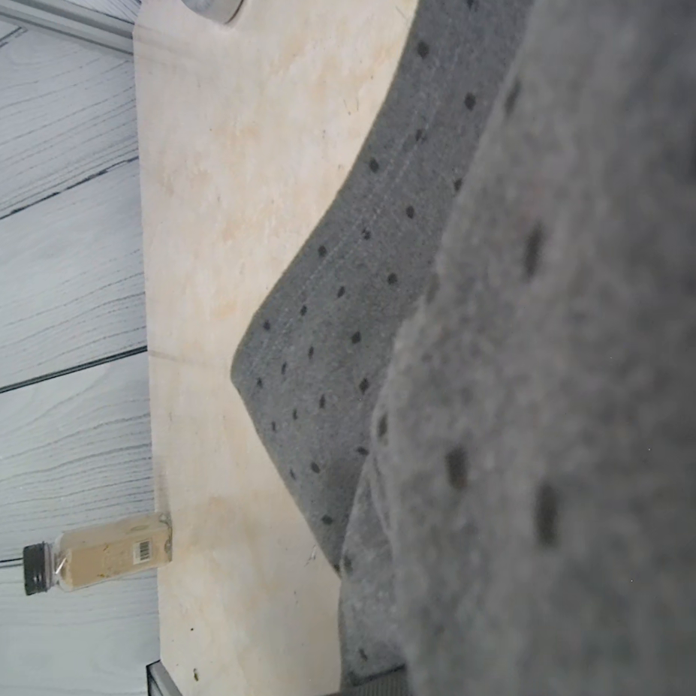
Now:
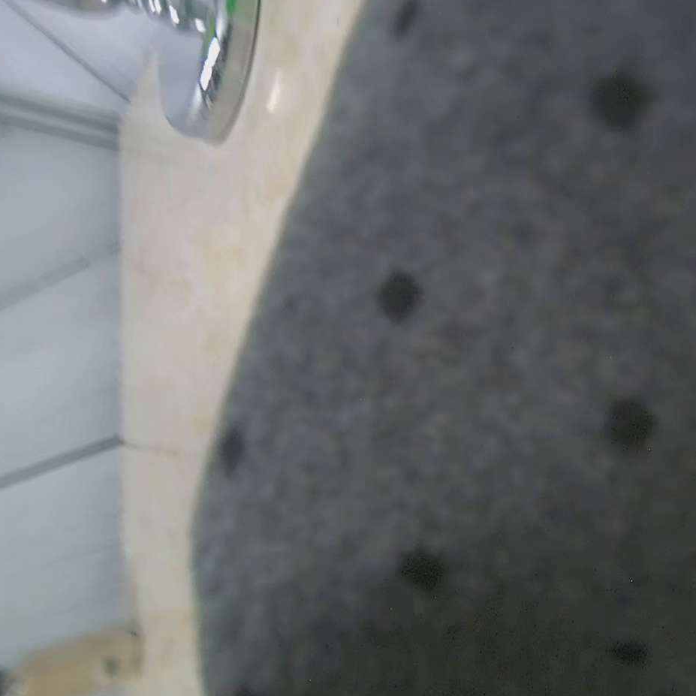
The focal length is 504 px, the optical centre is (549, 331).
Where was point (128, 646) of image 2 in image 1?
[159, 532]
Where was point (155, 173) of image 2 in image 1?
[170, 71]
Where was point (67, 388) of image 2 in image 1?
[93, 293]
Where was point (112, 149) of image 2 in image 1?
[127, 54]
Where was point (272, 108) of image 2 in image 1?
out of view
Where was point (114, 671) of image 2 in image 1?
[147, 554]
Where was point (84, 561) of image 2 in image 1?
[115, 458]
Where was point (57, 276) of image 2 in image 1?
[78, 183]
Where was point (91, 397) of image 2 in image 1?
[116, 303]
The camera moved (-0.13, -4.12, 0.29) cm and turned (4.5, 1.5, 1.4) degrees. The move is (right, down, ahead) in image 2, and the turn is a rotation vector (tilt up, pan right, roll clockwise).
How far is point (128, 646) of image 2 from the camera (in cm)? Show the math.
Match in image 1: (159, 532)
Lens distortion: small, but non-square pixels can throw off triangulation
Estimated depth ≈ 47.0 cm
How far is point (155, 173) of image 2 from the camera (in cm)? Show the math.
Match in image 1: (170, 71)
Lens distortion: small, but non-square pixels can throw off triangulation
Estimated depth ≈ 47.1 cm
